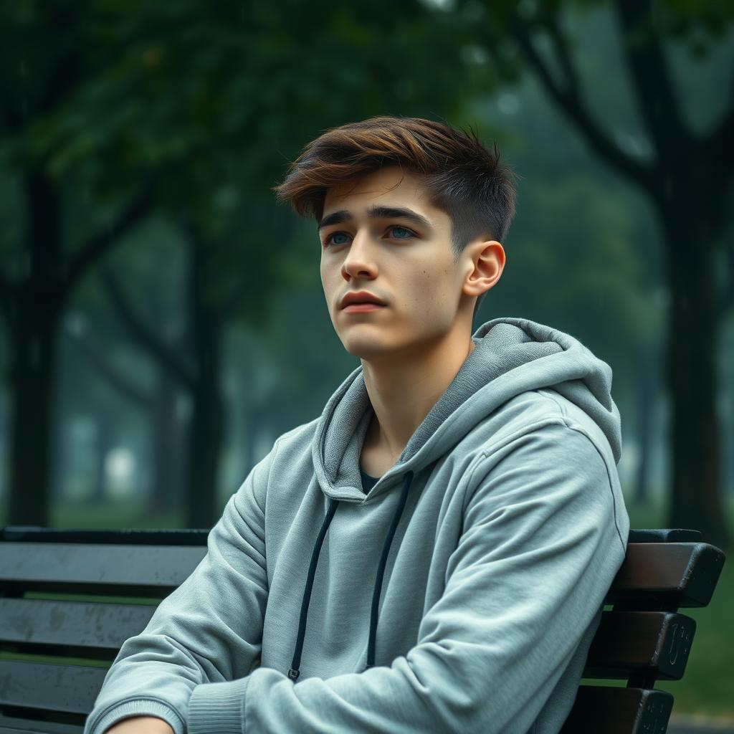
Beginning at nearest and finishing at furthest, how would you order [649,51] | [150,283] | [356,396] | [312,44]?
[356,396], [312,44], [649,51], [150,283]

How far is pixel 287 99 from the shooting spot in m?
11.2

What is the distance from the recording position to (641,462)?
3778 centimetres

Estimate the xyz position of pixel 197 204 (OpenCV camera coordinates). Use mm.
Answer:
(-1774, -1699, 13930)

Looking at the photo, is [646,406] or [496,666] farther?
[646,406]

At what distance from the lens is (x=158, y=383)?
1356 inches

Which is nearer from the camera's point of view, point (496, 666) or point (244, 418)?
point (496, 666)

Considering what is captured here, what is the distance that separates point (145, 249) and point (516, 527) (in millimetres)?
26274

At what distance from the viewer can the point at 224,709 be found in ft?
8.70

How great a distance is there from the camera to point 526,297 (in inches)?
1168

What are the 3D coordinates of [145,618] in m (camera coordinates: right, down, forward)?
(-0.59, 0.67, 3.56)

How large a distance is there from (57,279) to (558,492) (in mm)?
12905

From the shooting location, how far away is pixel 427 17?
12.5 m

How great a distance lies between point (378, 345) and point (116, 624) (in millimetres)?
1267

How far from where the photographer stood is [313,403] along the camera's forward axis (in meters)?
40.7

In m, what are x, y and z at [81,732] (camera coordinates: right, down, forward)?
(-0.78, 1.00, 3.63)

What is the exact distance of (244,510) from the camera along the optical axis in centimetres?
329

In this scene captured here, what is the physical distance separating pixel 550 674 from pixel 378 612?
0.44 metres

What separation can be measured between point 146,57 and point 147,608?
866cm

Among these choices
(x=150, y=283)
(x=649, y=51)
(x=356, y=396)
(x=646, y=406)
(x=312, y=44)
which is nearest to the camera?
(x=356, y=396)

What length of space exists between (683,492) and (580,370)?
476 inches

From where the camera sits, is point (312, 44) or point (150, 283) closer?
point (312, 44)

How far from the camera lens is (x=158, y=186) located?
13688 millimetres
